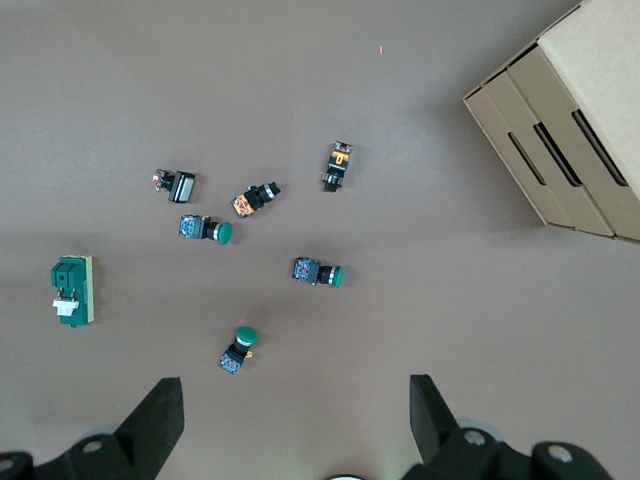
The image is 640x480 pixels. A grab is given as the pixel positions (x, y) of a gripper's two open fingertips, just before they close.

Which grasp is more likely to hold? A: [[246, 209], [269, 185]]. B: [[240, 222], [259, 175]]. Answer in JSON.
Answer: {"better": "B", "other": "too_narrow"}

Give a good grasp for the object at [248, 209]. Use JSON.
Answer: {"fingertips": [[247, 183], [268, 210]]}

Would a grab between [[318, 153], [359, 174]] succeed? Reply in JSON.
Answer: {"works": true}

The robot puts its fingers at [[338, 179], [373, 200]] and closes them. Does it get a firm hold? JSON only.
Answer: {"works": false, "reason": "finger_hits_object"}

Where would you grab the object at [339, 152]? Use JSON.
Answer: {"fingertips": [[322, 163], [351, 173]]}

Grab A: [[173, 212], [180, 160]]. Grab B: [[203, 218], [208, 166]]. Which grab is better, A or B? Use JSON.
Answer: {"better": "A", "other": "misses"}

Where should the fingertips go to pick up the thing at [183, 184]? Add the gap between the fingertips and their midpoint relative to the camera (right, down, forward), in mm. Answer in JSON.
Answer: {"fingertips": [[174, 207], [183, 164]], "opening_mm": 72, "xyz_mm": [-239, -92, 642]}

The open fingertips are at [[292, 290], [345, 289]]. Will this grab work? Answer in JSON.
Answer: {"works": false, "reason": "slips"}

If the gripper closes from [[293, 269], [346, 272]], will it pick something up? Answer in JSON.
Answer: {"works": true}

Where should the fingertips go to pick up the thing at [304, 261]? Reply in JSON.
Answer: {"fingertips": [[316, 285], [321, 254]]}

